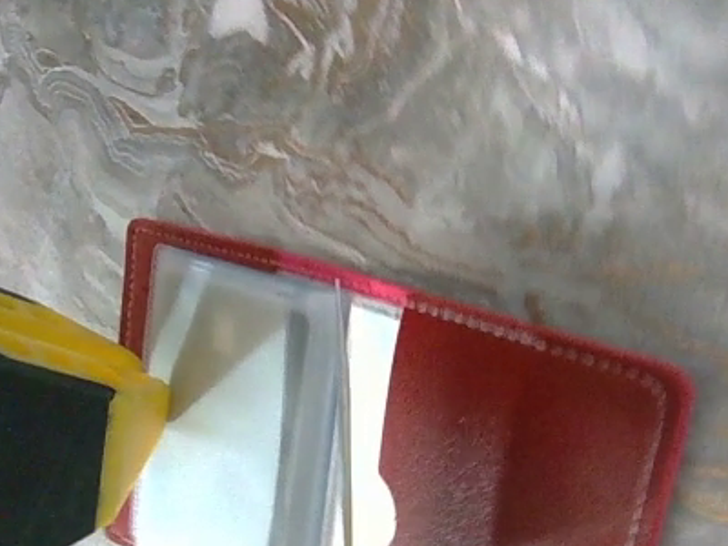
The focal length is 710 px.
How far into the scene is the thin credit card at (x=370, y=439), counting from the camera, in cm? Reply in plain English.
The thin credit card at (x=370, y=439) has a depth from the camera of 16.3 centimeters.
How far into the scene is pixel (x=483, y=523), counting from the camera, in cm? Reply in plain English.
Pixel (x=483, y=523) has a depth from the camera of 14.6 centimeters.
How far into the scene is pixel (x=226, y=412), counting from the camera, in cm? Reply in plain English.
Pixel (x=226, y=412) has a depth from the camera of 18.4 centimeters.
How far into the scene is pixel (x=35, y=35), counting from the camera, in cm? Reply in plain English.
Pixel (x=35, y=35) has a depth from the camera of 24.5 centimeters.
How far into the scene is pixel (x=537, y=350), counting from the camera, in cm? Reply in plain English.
Pixel (x=537, y=350) has a depth from the camera of 13.7 centimeters.
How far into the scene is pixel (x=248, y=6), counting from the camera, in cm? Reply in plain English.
Pixel (x=248, y=6) has a depth from the camera of 18.2 centimeters.
